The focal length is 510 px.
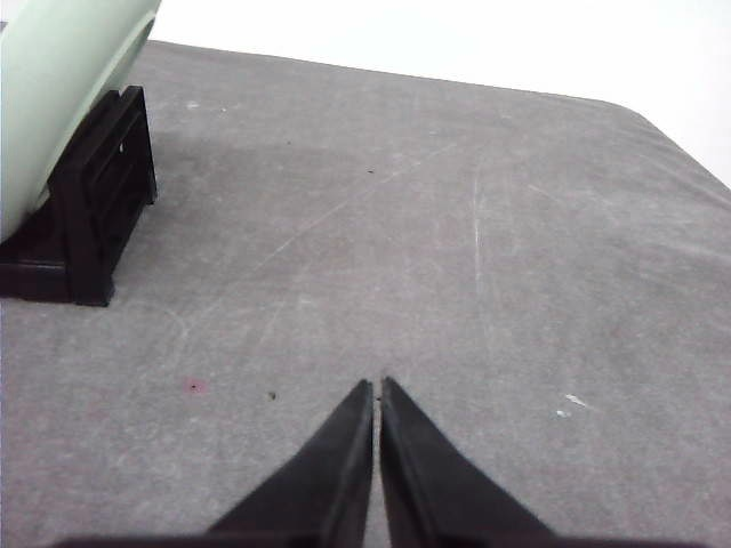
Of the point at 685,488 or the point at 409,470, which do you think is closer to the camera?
the point at 409,470

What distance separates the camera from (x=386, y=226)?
1.250 ft

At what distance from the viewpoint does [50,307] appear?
0.270m

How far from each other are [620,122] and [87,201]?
62.8 cm

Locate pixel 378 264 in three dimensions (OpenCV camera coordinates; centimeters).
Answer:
(0.2, -0.6, 34.3)

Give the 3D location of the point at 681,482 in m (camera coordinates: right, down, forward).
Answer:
(0.143, 0.098, 0.242)

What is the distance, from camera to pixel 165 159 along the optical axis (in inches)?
16.18

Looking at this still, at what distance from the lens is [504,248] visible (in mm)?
381

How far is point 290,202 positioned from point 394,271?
104mm

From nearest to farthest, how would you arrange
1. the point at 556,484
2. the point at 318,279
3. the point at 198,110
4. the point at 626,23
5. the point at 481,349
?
the point at 556,484 < the point at 481,349 < the point at 318,279 < the point at 198,110 < the point at 626,23

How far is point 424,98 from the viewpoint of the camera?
24.51 inches

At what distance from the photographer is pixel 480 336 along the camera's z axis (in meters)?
0.301

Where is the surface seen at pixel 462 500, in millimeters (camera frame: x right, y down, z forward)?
(12, 32, 72)

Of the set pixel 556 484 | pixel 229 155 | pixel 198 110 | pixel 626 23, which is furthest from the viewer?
pixel 626 23

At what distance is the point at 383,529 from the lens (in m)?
0.204

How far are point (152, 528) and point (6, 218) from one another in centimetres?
14.3

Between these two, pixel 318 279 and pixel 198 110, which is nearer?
pixel 318 279

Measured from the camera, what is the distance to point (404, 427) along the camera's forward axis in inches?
3.76

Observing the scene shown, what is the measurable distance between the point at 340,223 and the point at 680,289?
0.248 meters

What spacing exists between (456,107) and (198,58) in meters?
0.309

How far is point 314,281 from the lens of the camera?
0.319m

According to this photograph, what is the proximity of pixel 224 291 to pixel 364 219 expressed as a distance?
0.127m

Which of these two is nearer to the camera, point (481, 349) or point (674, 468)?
point (674, 468)
